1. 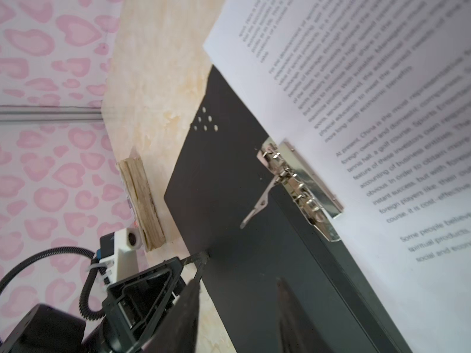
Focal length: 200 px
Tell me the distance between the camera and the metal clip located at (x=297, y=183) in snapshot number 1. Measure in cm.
17.1 cm, roughly.
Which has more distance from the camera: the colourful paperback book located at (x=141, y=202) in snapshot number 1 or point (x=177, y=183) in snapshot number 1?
The colourful paperback book located at (x=141, y=202) in snapshot number 1 is deeper.
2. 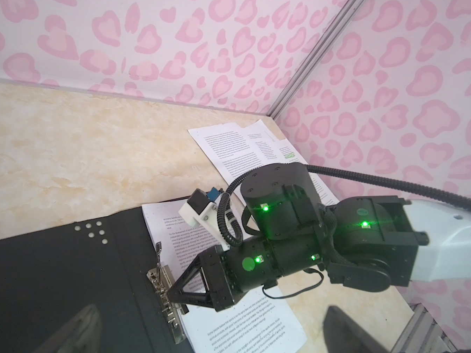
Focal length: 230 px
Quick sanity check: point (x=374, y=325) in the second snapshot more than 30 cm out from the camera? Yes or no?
yes
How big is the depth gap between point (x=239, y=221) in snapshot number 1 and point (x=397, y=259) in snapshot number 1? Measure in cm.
Something like 11.1 cm.
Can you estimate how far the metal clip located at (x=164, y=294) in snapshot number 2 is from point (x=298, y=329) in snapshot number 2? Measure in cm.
Approximately 25.6 cm.
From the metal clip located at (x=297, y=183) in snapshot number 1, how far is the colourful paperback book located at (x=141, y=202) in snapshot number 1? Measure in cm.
I'd say 36.6 cm.
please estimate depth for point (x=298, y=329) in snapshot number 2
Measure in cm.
The depth is 42.7 cm.
